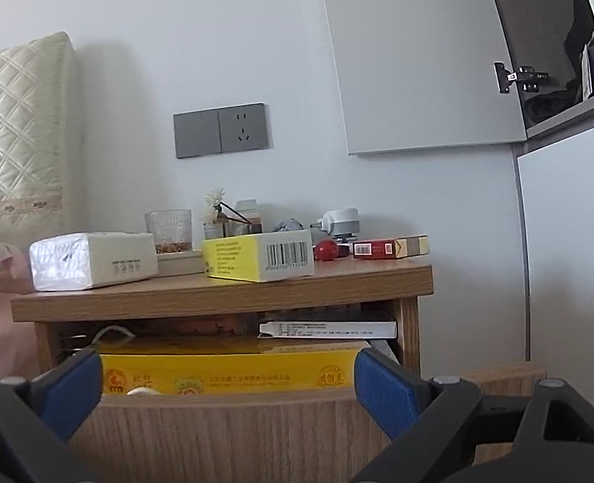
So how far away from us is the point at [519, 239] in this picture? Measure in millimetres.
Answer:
about 839 millimetres
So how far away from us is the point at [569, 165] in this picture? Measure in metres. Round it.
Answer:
about 0.64 metres
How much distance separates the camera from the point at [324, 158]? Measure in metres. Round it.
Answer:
about 0.85 metres
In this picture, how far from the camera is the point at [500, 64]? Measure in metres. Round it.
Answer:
about 0.81 metres
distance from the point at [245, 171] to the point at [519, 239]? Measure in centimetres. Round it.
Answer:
about 52 centimetres
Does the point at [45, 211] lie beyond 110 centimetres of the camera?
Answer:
no
